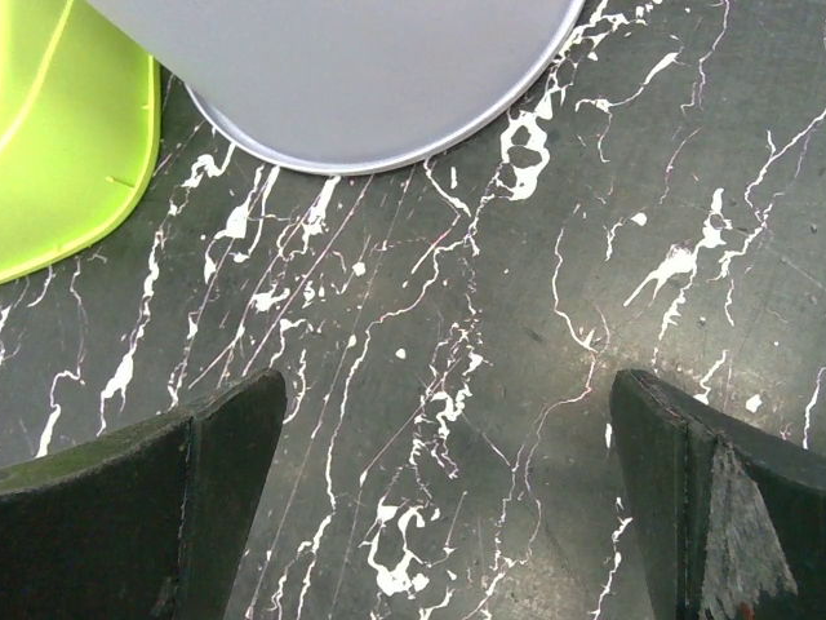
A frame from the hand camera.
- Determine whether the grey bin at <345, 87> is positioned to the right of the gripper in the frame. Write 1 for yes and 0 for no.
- 0
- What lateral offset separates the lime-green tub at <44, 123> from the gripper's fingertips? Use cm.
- 21 centimeters left to line up with the lime-green tub at <44, 123>.
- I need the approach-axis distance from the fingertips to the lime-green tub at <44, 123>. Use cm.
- I'd say 18 centimeters.
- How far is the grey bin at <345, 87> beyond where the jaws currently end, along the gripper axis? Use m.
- About 0.14 meters.
